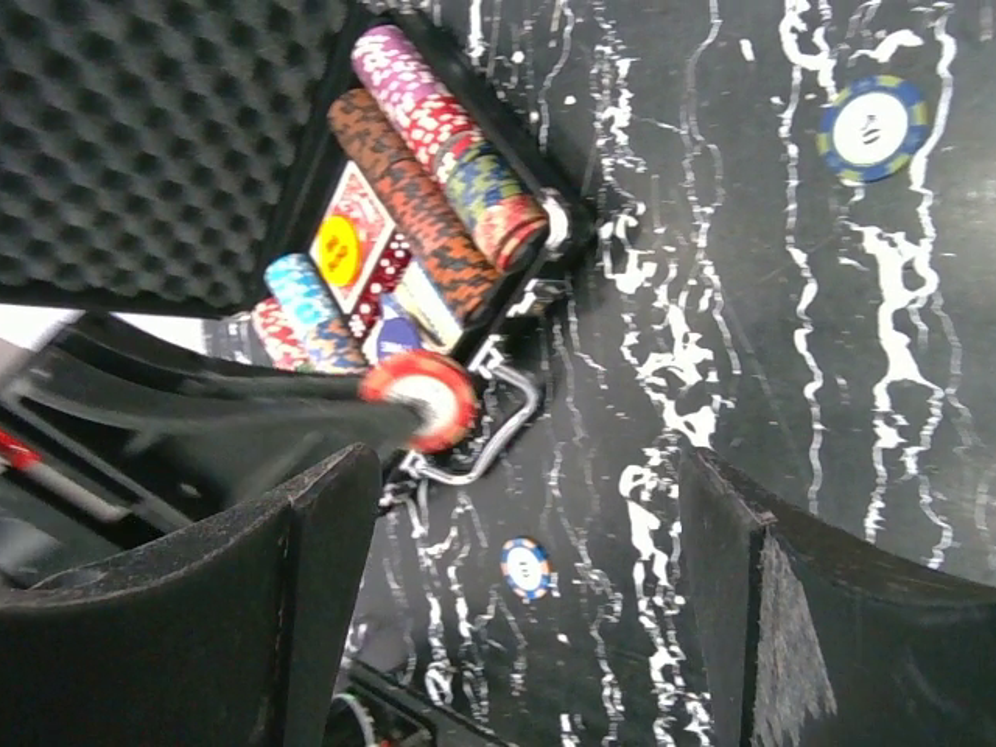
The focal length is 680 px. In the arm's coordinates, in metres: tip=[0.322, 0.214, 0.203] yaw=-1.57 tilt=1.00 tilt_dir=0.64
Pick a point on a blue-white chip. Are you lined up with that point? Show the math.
Blue-white chip: pixel (872, 136)
Spot straight below the gripper: (839, 378)
Offset right in the image ≈ 0.010 m
Offset up in the image ≈ 0.097 m
Image right, in the arm's axes = (cos(yaw), sin(yaw)) = (cos(-1.57), sin(-1.57)) = (0.001, -1.000)
Image up, in the arm's axes = (-sin(yaw), cos(yaw)) = (1.000, 0.001)
Move = offset right × image right + offset up × image up = 0.010 × (0.001, -1.000) + 0.097 × (1.000, 0.001) = (0.097, -0.010) m
New position = tip + move = (0.322, 0.214) + (0.097, -0.010) = (0.419, 0.204) m
Distance to move = √(0.097² + (-0.010)²) = 0.098 m
Lined up (within 0.02 m)? 0.098 ≥ 0.02, so no
